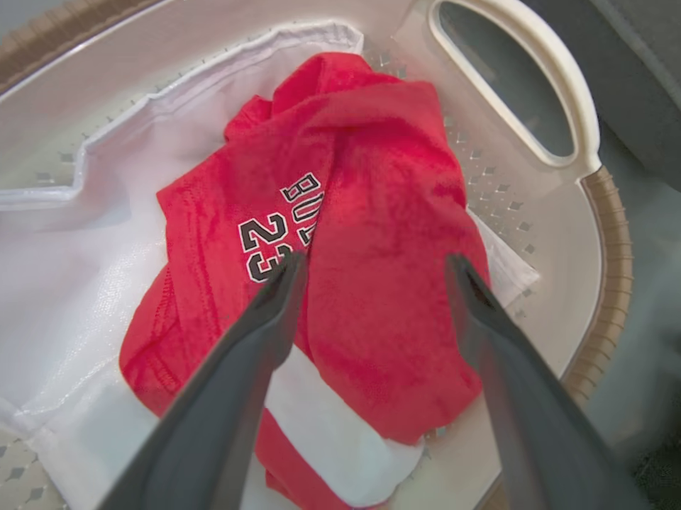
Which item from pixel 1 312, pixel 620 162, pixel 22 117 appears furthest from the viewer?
pixel 620 162

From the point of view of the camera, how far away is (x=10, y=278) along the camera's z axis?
178 mm

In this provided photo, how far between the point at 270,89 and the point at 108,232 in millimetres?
131

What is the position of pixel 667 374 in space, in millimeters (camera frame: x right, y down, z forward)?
(369, 135, 342)

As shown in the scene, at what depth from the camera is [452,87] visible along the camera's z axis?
0.179m

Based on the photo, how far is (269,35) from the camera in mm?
198

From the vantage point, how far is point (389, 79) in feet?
0.627

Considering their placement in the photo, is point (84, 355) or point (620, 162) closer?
point (84, 355)

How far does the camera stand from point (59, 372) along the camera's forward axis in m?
0.199

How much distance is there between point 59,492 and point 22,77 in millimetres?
196

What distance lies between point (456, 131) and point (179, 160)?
168mm

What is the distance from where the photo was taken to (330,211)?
18.0cm

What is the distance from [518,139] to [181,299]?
0.193m

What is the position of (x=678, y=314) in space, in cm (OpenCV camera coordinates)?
(40.4, 7.0, 36.6)

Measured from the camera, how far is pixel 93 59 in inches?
6.32

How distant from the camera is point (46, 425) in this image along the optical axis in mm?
187

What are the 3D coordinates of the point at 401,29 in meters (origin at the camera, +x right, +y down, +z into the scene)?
(0.032, -0.115, 0.175)

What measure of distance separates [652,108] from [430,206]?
21.7 centimetres

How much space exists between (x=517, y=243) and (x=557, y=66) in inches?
3.60

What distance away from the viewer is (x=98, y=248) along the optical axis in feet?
0.684

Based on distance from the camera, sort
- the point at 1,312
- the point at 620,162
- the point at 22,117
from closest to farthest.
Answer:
the point at 22,117
the point at 1,312
the point at 620,162

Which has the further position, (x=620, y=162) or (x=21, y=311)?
(x=620, y=162)

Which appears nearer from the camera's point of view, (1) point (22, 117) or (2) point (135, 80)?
(1) point (22, 117)
